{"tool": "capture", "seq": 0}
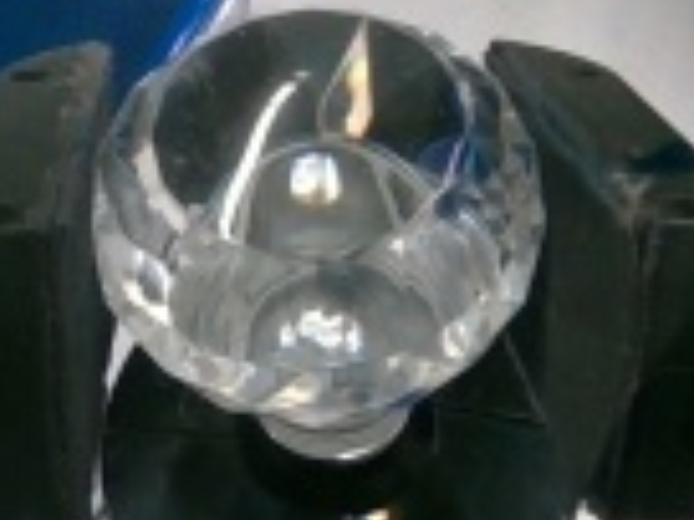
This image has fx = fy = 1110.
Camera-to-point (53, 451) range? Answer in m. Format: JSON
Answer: {"value_m": 0.084}
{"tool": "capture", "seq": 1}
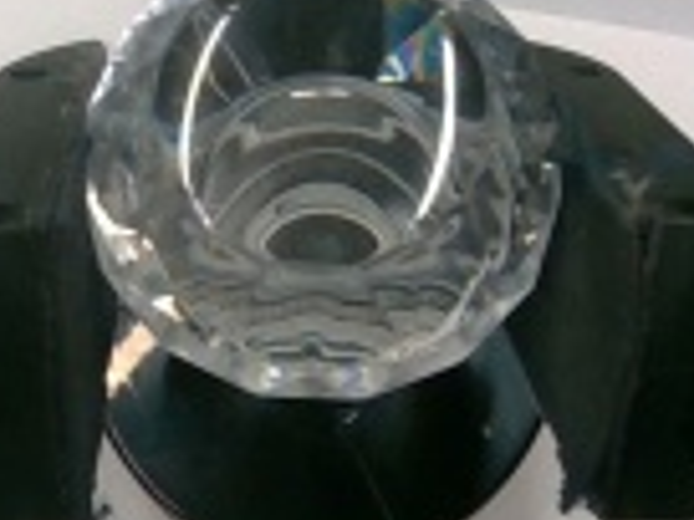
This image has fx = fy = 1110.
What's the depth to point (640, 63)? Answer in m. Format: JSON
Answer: {"value_m": 0.155}
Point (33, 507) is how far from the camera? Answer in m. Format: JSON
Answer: {"value_m": 0.082}
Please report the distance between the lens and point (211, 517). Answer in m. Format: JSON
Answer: {"value_m": 0.109}
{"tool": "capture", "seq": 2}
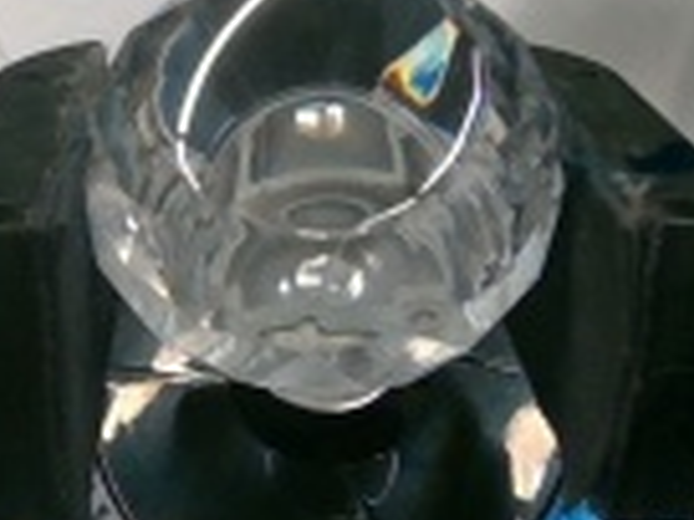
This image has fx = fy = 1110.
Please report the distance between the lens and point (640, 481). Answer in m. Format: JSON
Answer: {"value_m": 0.077}
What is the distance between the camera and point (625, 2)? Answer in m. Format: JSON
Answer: {"value_m": 0.356}
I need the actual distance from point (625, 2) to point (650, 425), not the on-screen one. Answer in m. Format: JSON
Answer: {"value_m": 0.303}
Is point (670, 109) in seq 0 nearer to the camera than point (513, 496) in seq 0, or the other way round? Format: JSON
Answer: {"value": "point (513, 496) in seq 0"}
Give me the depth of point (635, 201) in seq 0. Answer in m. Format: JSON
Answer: {"value_m": 0.083}
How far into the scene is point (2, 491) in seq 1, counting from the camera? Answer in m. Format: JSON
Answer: {"value_m": 0.082}
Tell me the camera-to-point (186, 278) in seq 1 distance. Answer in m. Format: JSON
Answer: {"value_m": 0.078}
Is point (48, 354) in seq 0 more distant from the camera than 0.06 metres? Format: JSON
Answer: {"value": true}
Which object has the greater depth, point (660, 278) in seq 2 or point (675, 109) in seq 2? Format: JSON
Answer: {"value": "point (675, 109) in seq 2"}
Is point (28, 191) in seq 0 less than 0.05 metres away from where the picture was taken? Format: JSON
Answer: {"value": false}
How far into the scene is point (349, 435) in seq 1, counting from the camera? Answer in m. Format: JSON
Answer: {"value_m": 0.106}
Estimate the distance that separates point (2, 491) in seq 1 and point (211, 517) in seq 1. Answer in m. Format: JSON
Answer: {"value_m": 0.031}
